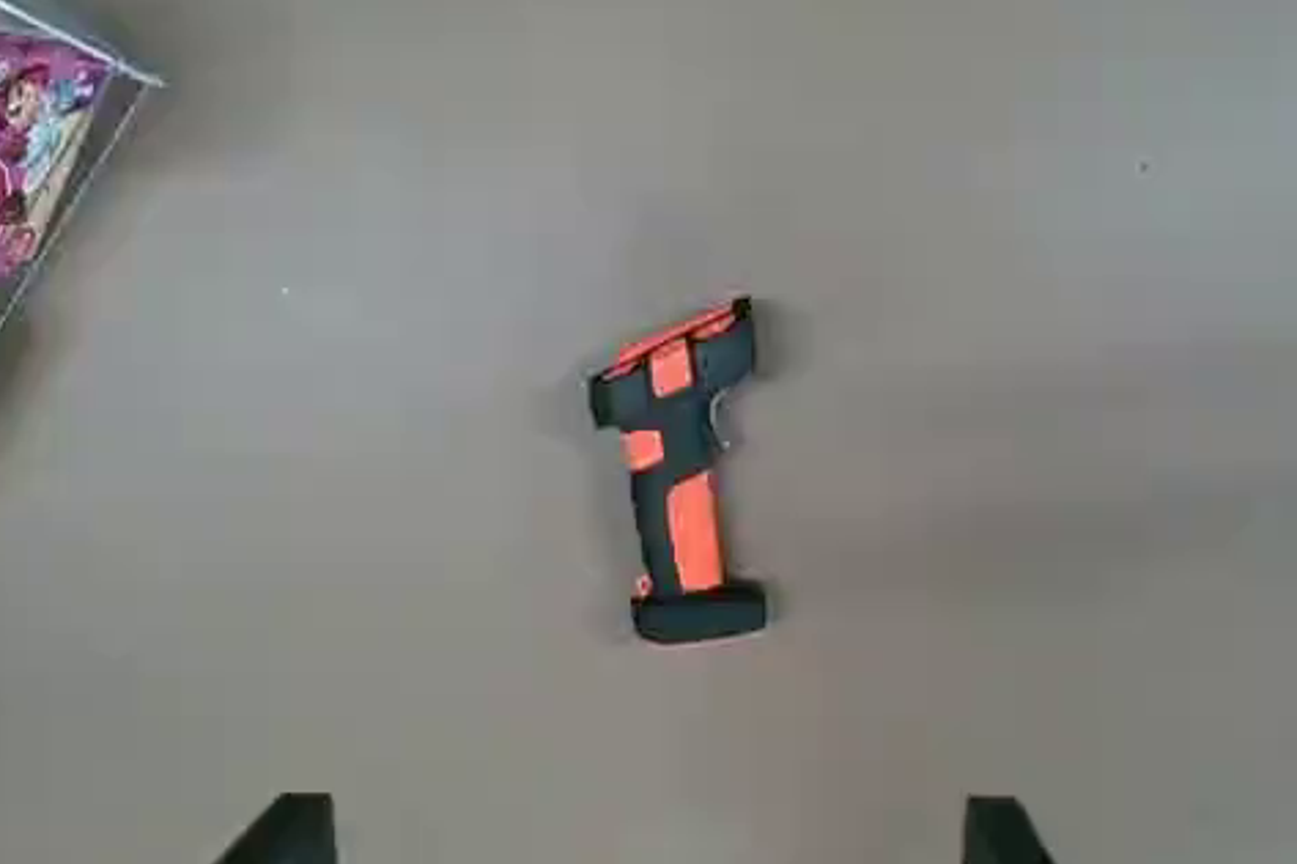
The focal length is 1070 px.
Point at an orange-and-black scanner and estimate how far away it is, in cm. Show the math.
Location: (662, 385)
Edge pixels: (671, 328), (684, 640)
Span in pixels = √((684 - 671)² + (640 - 328)²) = 312 px
Real span ≈ 18.5 cm
Depth = focal length × real span / span in pixels = 1070 × 18.5 / 312 = 63.4 cm
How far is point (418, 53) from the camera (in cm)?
61.2
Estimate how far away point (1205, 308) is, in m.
0.627
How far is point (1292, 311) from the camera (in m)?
0.627
